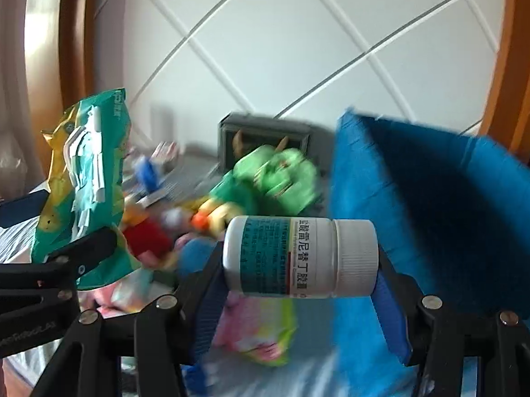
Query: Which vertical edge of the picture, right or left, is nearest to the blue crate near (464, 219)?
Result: right
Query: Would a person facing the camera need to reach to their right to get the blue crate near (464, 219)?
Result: no
